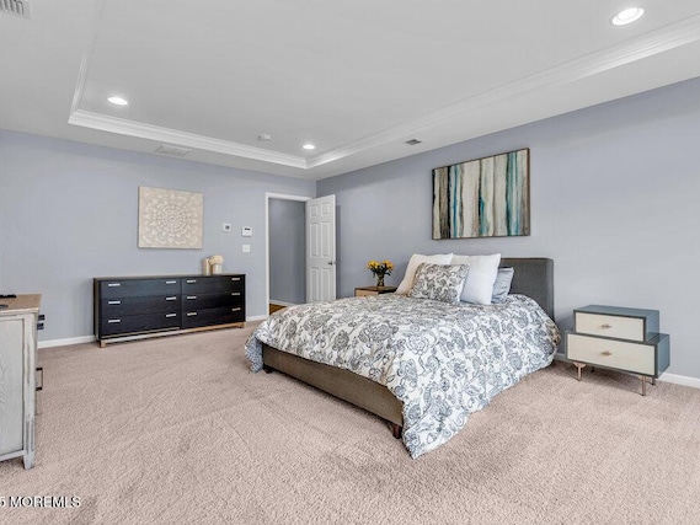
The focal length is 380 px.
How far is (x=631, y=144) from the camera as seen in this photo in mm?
3214

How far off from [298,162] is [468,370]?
14.0 feet

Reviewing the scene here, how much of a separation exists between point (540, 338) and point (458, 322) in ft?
4.02

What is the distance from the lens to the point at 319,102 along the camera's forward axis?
368 centimetres

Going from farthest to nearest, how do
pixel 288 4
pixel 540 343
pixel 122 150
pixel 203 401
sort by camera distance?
pixel 122 150, pixel 540 343, pixel 203 401, pixel 288 4

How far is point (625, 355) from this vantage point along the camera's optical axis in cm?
288

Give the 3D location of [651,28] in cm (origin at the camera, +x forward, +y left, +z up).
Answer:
(246, -196, 152)

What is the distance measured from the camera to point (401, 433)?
2.19 metres

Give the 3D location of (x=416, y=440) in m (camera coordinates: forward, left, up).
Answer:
(2.02, -0.35, -0.94)

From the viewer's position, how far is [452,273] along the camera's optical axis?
11.8 ft

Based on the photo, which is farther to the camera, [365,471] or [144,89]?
[144,89]

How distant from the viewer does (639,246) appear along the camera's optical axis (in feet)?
10.4

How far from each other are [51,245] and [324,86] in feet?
11.8

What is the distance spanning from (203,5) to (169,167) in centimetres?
331

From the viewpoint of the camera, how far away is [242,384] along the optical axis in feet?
10.2

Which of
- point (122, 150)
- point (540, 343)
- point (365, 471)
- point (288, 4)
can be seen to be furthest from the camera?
point (122, 150)

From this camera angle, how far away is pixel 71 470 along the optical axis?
187 cm

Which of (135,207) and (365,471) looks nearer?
(365,471)

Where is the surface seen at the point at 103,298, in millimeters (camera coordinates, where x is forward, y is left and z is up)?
(4328, 2768, -402)

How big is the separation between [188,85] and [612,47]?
3.29 meters

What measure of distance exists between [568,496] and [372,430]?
1.04 metres

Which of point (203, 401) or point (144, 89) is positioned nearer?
point (203, 401)

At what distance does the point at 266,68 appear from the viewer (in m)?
3.01
